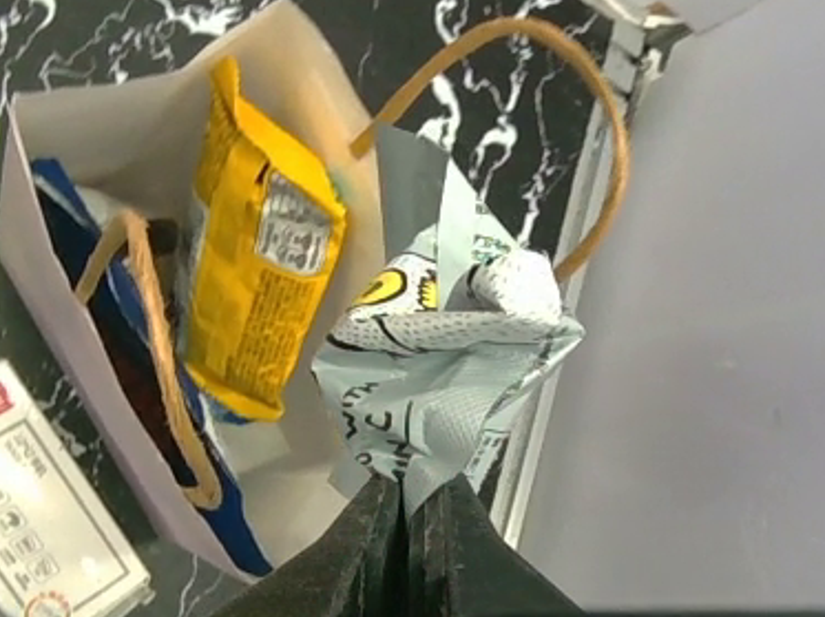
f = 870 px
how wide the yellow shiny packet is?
About 5.3cm, judging by the image.
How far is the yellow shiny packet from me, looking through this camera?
Depth: 28.4cm.
